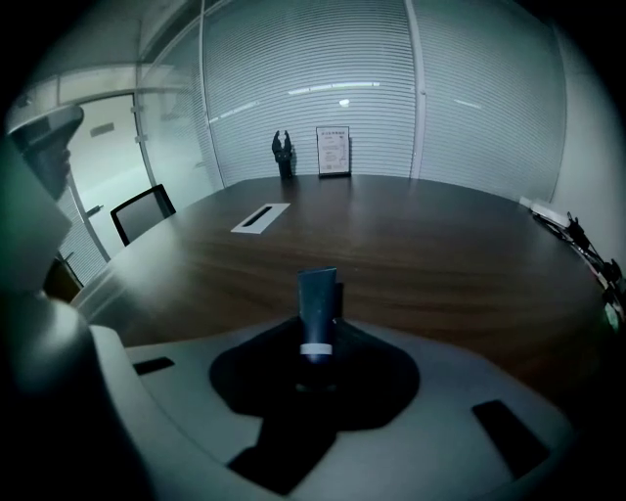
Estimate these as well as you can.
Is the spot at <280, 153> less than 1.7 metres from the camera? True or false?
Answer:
True
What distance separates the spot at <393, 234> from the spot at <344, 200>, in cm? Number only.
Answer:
21.8
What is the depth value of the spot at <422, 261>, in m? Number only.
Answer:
0.208
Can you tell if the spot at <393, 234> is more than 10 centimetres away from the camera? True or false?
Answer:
True
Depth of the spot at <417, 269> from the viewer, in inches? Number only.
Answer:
7.7
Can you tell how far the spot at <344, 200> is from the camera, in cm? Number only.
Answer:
45.1
